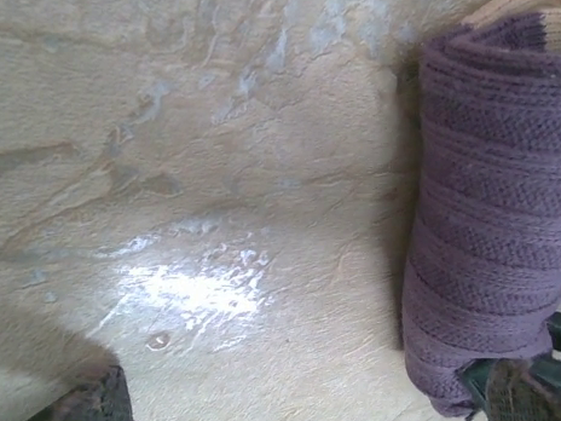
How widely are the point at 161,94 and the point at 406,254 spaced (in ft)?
0.257

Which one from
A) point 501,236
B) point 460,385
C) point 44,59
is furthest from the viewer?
point 460,385

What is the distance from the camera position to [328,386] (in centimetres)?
13.2

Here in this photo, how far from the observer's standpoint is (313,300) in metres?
0.117

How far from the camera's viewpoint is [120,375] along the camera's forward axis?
93 millimetres

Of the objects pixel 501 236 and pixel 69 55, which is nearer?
pixel 69 55

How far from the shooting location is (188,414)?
11.0 centimetres

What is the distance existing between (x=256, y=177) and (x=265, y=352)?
0.150 ft

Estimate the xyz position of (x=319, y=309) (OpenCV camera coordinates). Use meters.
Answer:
(0.010, 0.025, 0.120)

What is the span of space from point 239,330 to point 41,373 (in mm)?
41

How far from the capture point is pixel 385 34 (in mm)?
100

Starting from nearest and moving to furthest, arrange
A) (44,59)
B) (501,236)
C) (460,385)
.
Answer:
(44,59), (501,236), (460,385)

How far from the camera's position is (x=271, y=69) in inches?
3.55

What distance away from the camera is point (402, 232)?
0.125 metres

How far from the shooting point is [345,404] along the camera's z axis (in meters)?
0.140

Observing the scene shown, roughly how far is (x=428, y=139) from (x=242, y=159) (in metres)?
0.043

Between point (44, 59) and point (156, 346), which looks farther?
point (156, 346)

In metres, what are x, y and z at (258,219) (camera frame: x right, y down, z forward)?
(-0.005, 0.002, 0.101)

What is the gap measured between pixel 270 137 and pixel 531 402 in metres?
0.067

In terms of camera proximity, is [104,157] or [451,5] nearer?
[104,157]

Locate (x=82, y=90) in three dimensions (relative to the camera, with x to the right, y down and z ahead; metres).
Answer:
(-0.031, -0.019, 0.076)

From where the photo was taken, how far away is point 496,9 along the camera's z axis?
0.361ft

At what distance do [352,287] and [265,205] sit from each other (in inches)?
1.50
